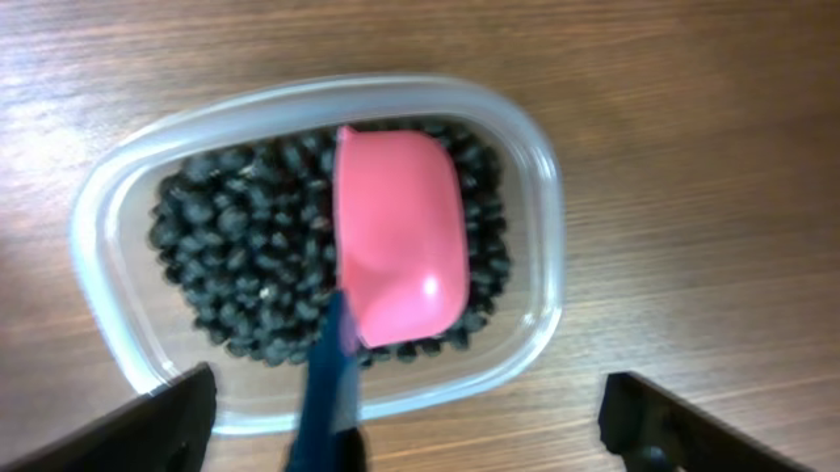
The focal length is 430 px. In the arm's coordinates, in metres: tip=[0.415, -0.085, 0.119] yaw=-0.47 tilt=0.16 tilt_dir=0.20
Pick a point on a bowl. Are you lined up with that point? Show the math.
Bowl: pixel (141, 310)
Where the gripper would land: (400, 308)
Error right in the image ≈ -0.090 m
Error up in the image ≈ -0.011 m
Image right, in the arm's axes = (cos(yaw), sin(yaw)) = (cos(-0.47), sin(-0.47)) = (0.892, -0.453)
Image up, in the arm's axes = (-sin(yaw), cos(yaw)) = (0.453, 0.892)
Move = error right × image right + error up × image up = -0.090 × (0.892, -0.453) + (-0.011) × (0.453, 0.892) = (-0.085, 0.031) m
Goal = tip + move = (0.415, -0.085) + (-0.085, 0.031) = (0.330, -0.054) m
Distance to move = √((-0.085)² + 0.031²) = 0.090 m
Lined up (within 0.02 m)? 0.090 ≥ 0.02, so no
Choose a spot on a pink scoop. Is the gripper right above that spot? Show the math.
Pink scoop: pixel (403, 270)
Where the gripper would land: (400, 308)
Error right in the image ≈ 0.001 m
Error up in the image ≈ 0.012 m
Image right, in the arm's axes = (cos(yaw), sin(yaw)) = (cos(-0.47), sin(-0.47)) = (0.892, -0.453)
Image up, in the arm's axes = (-sin(yaw), cos(yaw)) = (0.453, 0.892)
Move = error right × image right + error up × image up = 0.001 × (0.892, -0.453) + 0.012 × (0.453, 0.892) = (0.006, 0.010) m
Goal = tip + move = (0.415, -0.085) + (0.006, 0.010) = (0.421, -0.075) m
Distance to move = √(0.006² + 0.010²) = 0.012 m
Lined up (within 0.02 m)? 0.012 < 0.02, so yes
